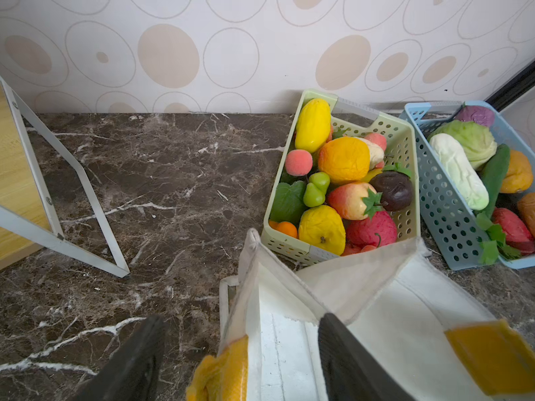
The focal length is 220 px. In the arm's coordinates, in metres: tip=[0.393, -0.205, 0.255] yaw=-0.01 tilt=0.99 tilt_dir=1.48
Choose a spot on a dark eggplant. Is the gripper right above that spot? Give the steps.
Dark eggplant: at (391, 182)
Spot straight below the gripper: (217, 337)
Error right in the image ≈ 0.244 m
Error up in the image ≈ 0.181 m
Image right, in the arm's axes = (cos(yaw), sin(yaw)) = (cos(-0.01), sin(-0.01)) = (1.000, -0.010)
Image up, in the arm's axes = (-sin(yaw), cos(yaw)) = (0.010, 1.000)
Move = error right × image right + error up × image up = 0.244 × (1.000, -0.010) + 0.181 × (0.010, 1.000) = (0.246, 0.179) m
Goal = tip + move = (0.393, -0.205) + (0.246, 0.179) = (0.639, -0.026) m
Length of the move = √(0.246² + 0.179²) = 0.304 m
Lined up (within 0.02 m)? 0.304 ≥ 0.02, so no
